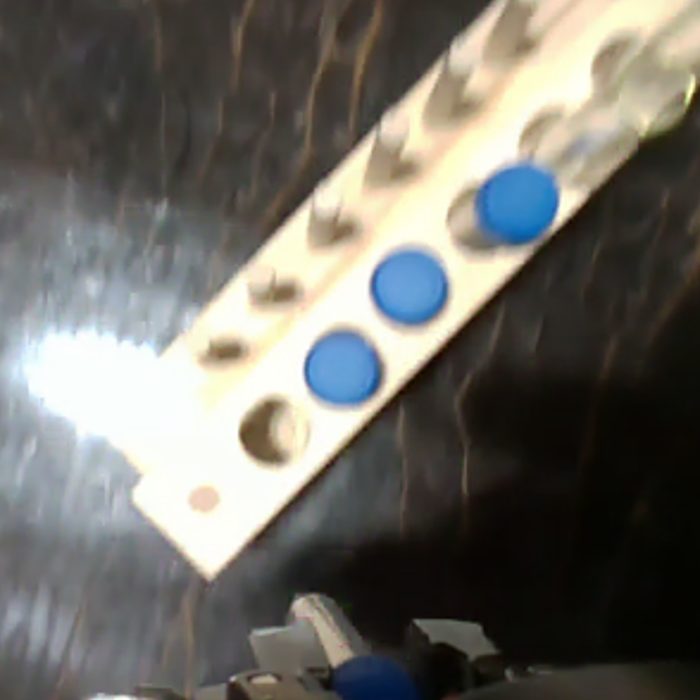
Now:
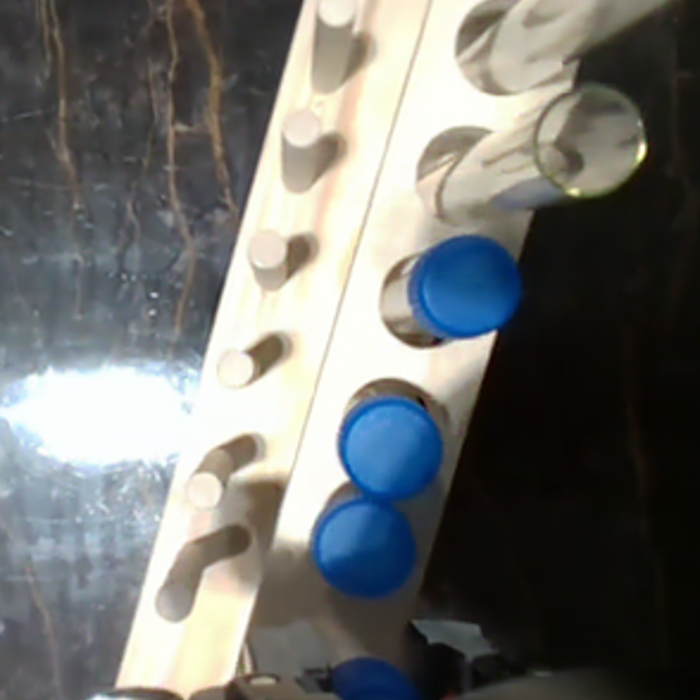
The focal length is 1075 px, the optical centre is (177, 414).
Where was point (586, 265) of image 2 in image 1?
[608, 267]
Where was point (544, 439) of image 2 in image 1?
[527, 389]
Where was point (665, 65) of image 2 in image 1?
out of view
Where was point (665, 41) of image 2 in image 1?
out of view
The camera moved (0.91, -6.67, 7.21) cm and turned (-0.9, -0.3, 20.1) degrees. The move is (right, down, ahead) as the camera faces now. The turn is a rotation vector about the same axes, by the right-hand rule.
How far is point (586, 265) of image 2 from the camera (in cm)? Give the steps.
Same point in image 1: (608, 267)
Lens distortion: small
With the camera's turn undone = (608, 267) rotated by (0.9, 0.3, -20.1) degrees = (536, 109)
Shift in y = 109 − 265 = -156 px
Pixels from centre = 109 − 414 = -305 px
Depth = (focal length × move down − pixels from centre × move ahead) / shift = (1075 × (-6.67) − (-305) × 7.21) / (-156) = (-7170.25 − (-2199.05)) / (-156) = -4971.2 / (-156) = 31.9 cm
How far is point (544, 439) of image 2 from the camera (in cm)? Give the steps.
Same point in image 1: (527, 389)
Lens distortion: small
With the camera's turn undone = (527, 389) rotated by (0.9, 0.3, -20.1) degrees = (501, 252)
Shift in y = 252 − 439 = -187 px
Pixels from centre = 252 − 414 = -162 px
Depth = (focal length × move down − pixels from centre × move ahead) / shift = (1075 × (-6.67) − (-162) × 7.21) / (-187) = (-7170.25 − (-1168.02)) / (-187) = -6002.23 / (-187) = 32.1 cm
